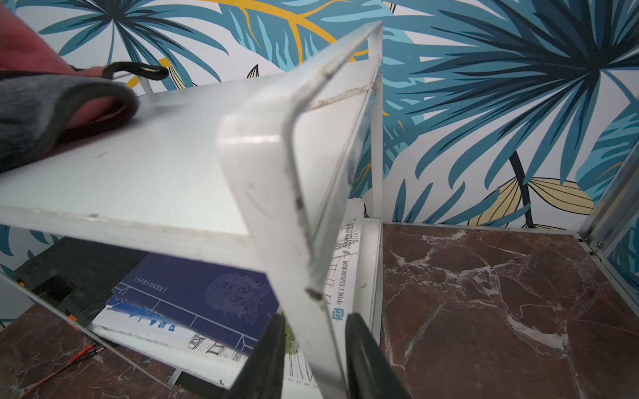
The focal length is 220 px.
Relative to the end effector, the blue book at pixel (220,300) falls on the left.
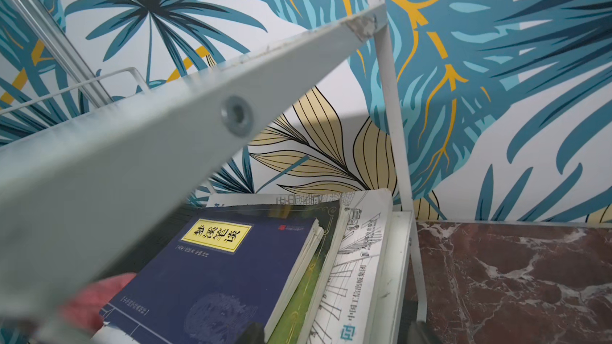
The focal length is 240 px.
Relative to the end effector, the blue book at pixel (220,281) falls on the left.
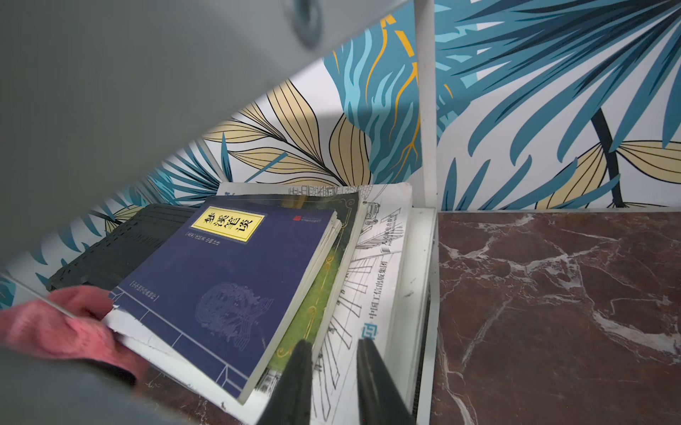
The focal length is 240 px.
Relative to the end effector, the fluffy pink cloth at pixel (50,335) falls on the left.
